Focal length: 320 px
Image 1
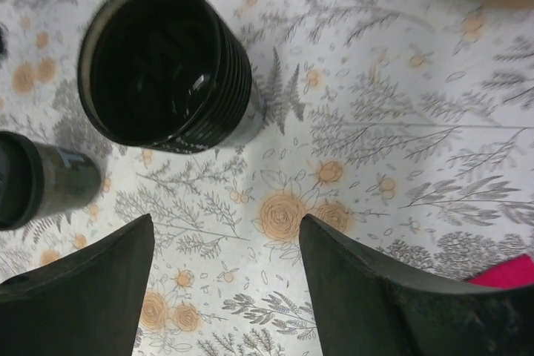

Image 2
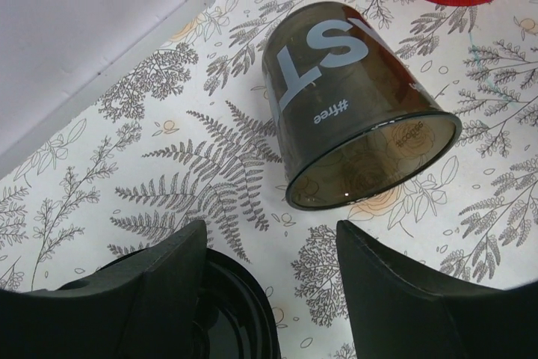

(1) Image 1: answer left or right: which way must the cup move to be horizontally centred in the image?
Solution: right
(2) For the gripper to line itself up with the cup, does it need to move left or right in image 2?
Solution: right
